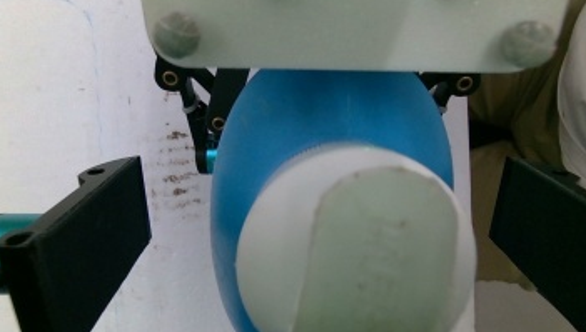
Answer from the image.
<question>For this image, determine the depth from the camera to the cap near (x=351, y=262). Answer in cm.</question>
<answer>6.9</answer>
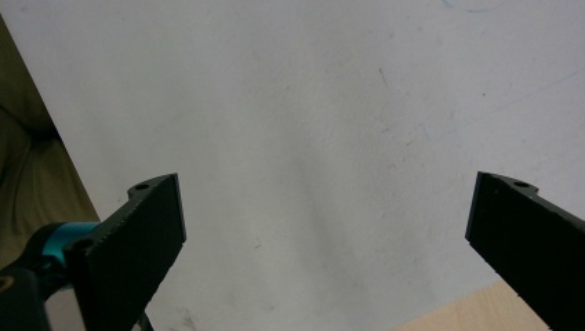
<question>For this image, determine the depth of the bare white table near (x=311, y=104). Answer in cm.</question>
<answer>22.0</answer>
